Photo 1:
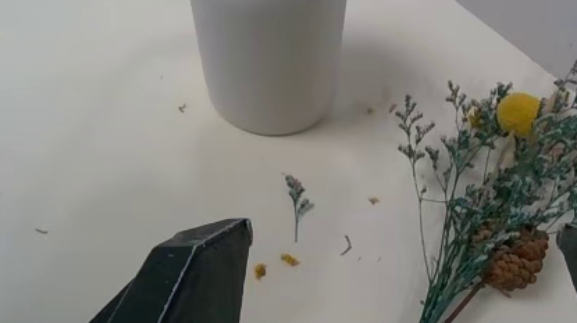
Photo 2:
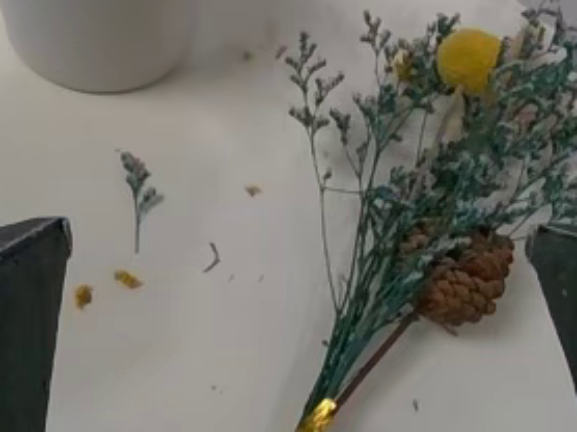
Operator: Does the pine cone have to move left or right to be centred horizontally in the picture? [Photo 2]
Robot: Left.
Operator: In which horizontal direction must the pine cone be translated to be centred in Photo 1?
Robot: Left.
